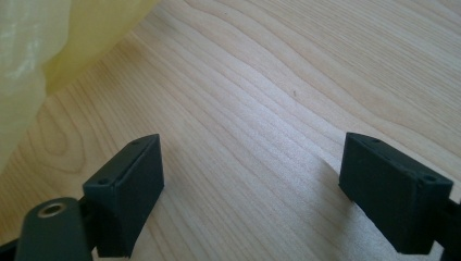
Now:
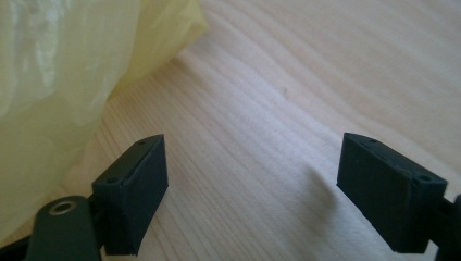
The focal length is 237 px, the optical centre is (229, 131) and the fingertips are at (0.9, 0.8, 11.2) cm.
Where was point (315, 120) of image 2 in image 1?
[328, 122]
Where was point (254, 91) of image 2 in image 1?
[263, 95]
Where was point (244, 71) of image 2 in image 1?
[251, 74]
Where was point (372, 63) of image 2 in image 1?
[386, 63]
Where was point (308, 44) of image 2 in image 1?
[316, 45]
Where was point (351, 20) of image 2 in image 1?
[361, 19]
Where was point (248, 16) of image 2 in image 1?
[254, 20]
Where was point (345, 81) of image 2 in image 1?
[357, 81]
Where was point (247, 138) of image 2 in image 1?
[255, 143]
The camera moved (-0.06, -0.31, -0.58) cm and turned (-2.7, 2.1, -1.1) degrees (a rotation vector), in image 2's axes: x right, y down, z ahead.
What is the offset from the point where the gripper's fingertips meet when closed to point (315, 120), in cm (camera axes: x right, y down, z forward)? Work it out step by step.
Same point in image 1: (328, 122)
Lens distortion: small
Without the rotation = (328, 122) rotated by (2.7, -2.1, 1.1) degrees = (318, 113)
Shift in y = 113 - 120 = -7 px, too small to triangulate
Estimated depth ≈ 12.6 cm
Right of the camera = (x - centre x) × depth / focal length = (315 - 229) × 12.6 / 237 = 4.6 cm
Down from the camera = (y - centre y) × depth / focal length = (120 - 131) × 12.6 / 237 = -0.6 cm
Offset = (right, down, depth) - fingertips = (4.6, -0.6, 12.6) - (0.9, 0.8, 11.2) = (3.7, -1.4, 1.4) cm
If I closed now, would that point be between the fingertips? no
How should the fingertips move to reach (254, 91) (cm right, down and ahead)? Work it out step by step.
Same point in image 1: (263, 95)
Lens distortion: small
Without the rotation = (263, 95) rotated by (2.7, -2.1, 1.1) degrees = (255, 84)
Shift in y = 84 - 91 = -7 px, too small to triangulate
Estimated depth ≈ 13.2 cm
Right of the camera = (x - centre x) × depth / focal length = (254 - 229) × 13.2 / 237 = 1.4 cm
Down from the camera = (y - centre y) × depth / focal length = (91 - 131) × 13.2 / 237 = -2.2 cm
Offset = (right, down, depth) - fingertips = (1.4, -2.2, 13.2) - (0.9, 0.8, 11.2) = (0.5, -3.0, 2.0) cm
If I closed now, would that point be between the fingertips? no
